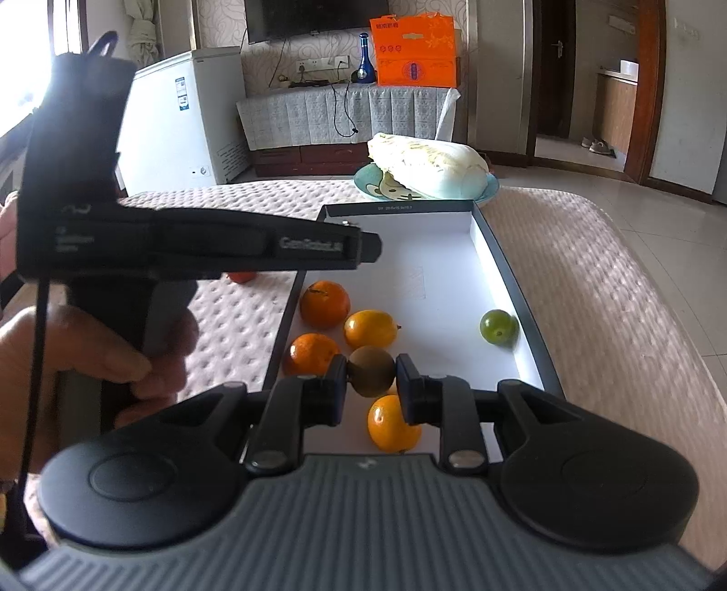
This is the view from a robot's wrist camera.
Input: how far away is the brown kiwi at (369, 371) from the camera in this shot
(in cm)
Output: 13.0 cm
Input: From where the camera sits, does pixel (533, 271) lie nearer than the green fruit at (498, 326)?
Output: no
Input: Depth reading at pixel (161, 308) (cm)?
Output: 12.0 cm
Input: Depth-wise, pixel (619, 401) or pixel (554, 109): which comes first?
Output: pixel (619, 401)
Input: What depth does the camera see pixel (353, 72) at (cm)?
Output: 179.7 cm
